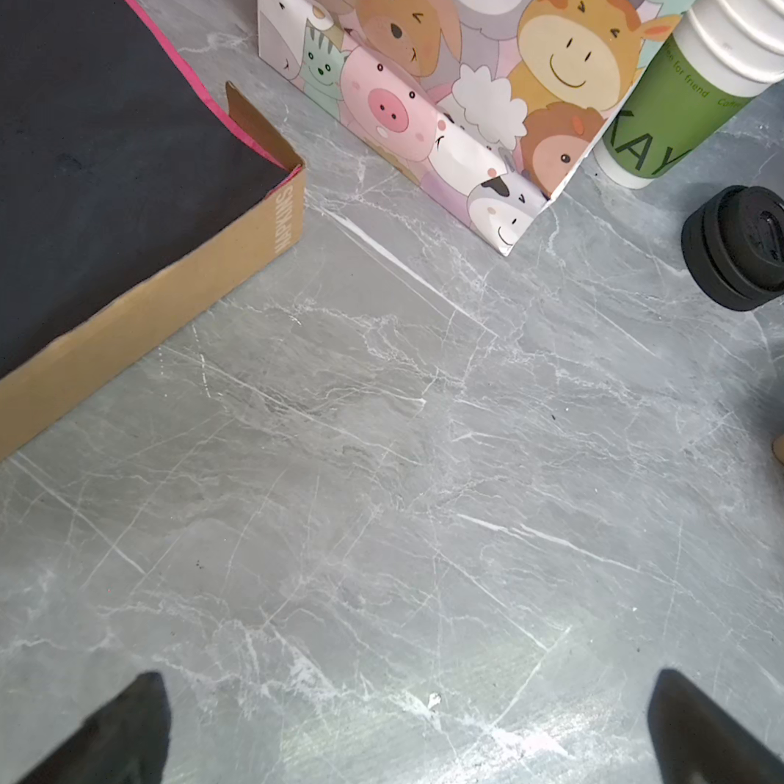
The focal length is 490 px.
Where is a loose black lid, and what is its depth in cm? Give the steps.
Location: (743, 247)
Edges: (714, 196), (774, 299)
Size in pixels = sqrt((774 - 714)^2 + (299 - 196)^2) = 119 px
True size: about 8.6 cm
Distance from the camera = focal length * true size / size in pixels = 490 * 8.6 / 119 = 35.4 cm
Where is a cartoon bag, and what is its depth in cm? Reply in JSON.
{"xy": [458, 84], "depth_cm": 26.4}
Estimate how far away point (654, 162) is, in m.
0.369
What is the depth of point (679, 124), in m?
0.336
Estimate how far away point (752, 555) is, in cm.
34.0
